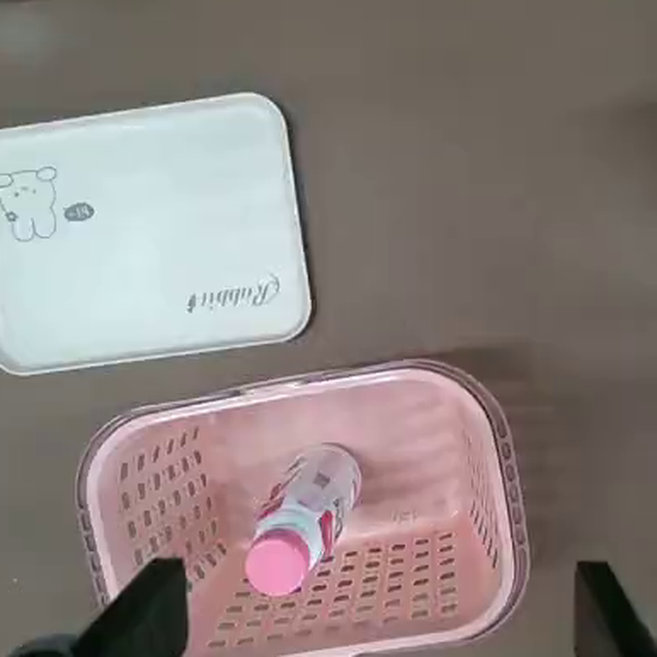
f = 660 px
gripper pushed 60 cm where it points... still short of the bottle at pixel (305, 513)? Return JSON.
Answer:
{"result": false}
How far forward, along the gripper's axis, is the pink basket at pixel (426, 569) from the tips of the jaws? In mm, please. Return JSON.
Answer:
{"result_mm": 370}
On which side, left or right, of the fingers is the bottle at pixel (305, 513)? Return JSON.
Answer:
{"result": "left"}
